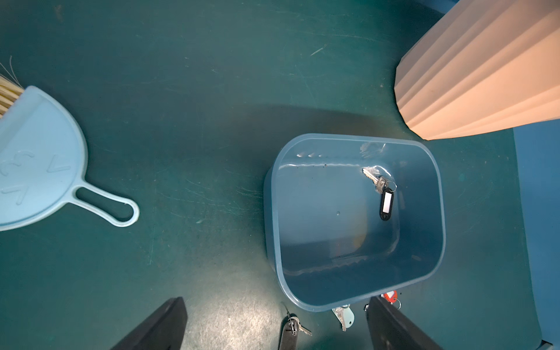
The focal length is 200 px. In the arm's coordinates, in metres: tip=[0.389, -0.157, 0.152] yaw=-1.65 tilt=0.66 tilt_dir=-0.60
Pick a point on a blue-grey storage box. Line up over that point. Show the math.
Blue-grey storage box: pixel (343, 257)
Where the gripper would land: (233, 244)
Error right in the image ≈ 0.152 m
Error up in the image ≈ -0.026 m
Image right, in the arm's axes = (cos(yaw), sin(yaw)) = (cos(-1.65), sin(-1.65)) = (-0.079, -0.997)
Image up, in the arm's axes = (-sin(yaw), cos(yaw)) = (0.997, -0.079)
Move = error right * image right + error up * image up = 0.152 * (-0.079, -0.997) + (-0.026) * (0.997, -0.079) = (-0.038, -0.149) m
New position = tip + move = (0.389, -0.157) + (-0.038, -0.149) = (0.351, -0.306) m
Distance to move = sqrt((-0.038)^2 + (-0.149)^2) = 0.154 m
Lined up to begin with (within 0.02 m)? 0.154 >= 0.02, so no
